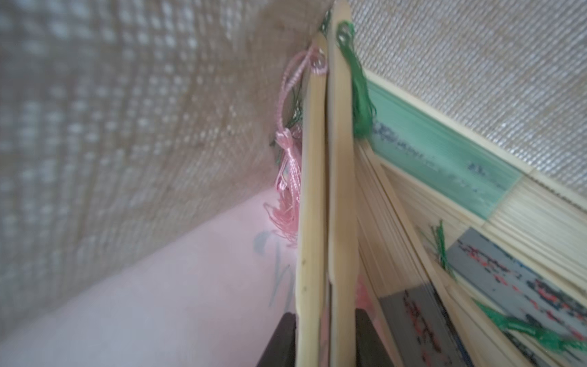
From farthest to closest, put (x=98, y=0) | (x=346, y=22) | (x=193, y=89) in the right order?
1. (x=346, y=22)
2. (x=193, y=89)
3. (x=98, y=0)

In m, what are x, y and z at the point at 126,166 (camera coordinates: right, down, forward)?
(-0.049, -0.004, 0.068)

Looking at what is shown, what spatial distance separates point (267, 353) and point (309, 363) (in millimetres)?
13

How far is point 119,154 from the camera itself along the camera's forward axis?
0.07m

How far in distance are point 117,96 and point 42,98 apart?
0.01 meters

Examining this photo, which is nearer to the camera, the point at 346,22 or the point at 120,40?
the point at 120,40

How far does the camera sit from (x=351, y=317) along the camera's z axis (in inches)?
2.72

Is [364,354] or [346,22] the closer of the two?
[364,354]

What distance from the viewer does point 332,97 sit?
0.08 metres

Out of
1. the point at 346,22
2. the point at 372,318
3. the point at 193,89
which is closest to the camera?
the point at 193,89

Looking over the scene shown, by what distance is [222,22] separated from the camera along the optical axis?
2.49 inches

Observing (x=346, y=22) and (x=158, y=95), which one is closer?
(x=158, y=95)

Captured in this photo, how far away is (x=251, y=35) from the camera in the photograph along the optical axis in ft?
0.24

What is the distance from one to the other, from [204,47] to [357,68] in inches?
2.24

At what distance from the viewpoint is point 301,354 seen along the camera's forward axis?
0.07 meters

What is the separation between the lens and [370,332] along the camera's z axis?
7.5 cm

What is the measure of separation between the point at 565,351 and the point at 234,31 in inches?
8.93

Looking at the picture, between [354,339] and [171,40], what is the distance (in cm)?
9.2

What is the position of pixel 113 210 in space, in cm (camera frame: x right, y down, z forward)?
(-5.7, 0.8, 7.3)

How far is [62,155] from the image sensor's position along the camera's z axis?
0.06 meters

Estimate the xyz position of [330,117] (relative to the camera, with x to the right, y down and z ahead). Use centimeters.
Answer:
(1.4, -2.2, 8.3)

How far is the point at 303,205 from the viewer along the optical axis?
77 mm
